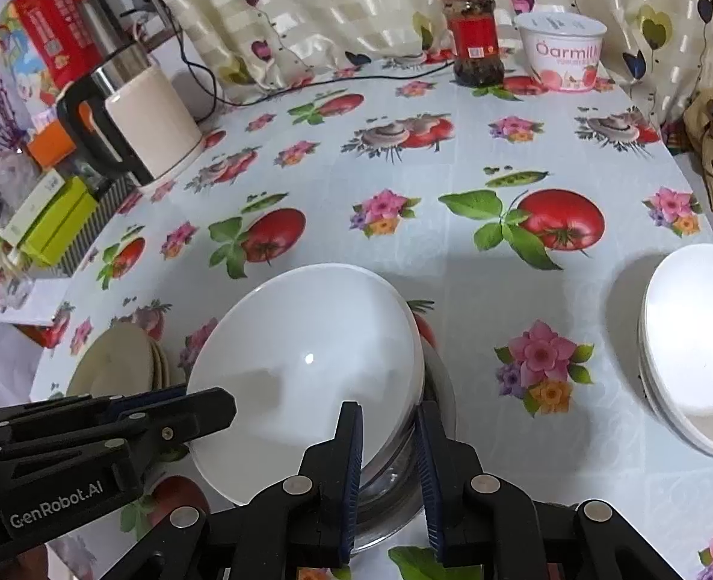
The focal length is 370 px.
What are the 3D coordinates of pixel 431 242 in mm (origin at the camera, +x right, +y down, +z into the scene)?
(54, -35, 266)

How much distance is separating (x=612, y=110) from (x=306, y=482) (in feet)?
1.469

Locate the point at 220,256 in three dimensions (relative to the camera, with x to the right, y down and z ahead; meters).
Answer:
(-0.132, -0.034, 0.343)

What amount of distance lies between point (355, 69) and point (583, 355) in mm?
566

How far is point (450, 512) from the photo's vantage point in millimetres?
68

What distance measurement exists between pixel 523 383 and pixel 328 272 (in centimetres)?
12.1

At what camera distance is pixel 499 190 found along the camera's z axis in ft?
0.911

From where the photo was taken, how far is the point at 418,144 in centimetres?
34.9

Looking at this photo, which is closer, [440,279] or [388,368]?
[388,368]

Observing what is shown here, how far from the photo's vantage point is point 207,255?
0.353 metres

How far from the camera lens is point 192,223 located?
15.96 inches

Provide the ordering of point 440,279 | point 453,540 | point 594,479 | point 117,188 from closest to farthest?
point 453,540
point 594,479
point 440,279
point 117,188

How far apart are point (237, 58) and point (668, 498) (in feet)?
2.494

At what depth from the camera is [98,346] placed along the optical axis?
0.292 meters

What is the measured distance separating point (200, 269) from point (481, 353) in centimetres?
27.2

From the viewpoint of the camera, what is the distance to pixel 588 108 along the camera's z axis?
31.8 centimetres

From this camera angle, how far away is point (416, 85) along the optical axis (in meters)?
0.444

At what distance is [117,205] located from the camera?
22.39 inches

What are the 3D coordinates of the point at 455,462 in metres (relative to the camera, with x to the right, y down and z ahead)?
(0.025, 0.043, 0.084)

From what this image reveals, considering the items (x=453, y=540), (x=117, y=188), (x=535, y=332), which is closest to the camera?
(x=453, y=540)

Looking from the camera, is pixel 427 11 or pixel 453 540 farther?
pixel 427 11

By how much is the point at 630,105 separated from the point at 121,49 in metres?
0.676

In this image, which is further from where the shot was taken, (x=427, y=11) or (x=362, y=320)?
(x=427, y=11)
